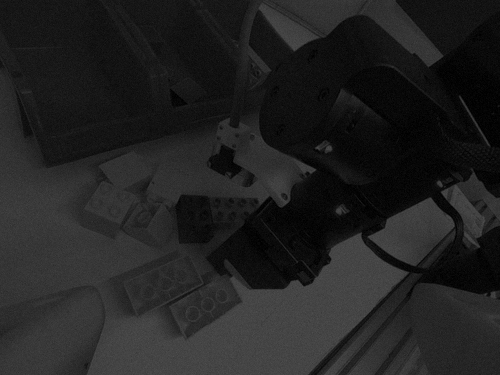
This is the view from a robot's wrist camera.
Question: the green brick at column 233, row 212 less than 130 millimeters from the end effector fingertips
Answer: No.

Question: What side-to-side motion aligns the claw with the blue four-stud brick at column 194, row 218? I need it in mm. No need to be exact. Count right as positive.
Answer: -60

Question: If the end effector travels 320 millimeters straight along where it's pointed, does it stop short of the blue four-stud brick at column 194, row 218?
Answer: No.

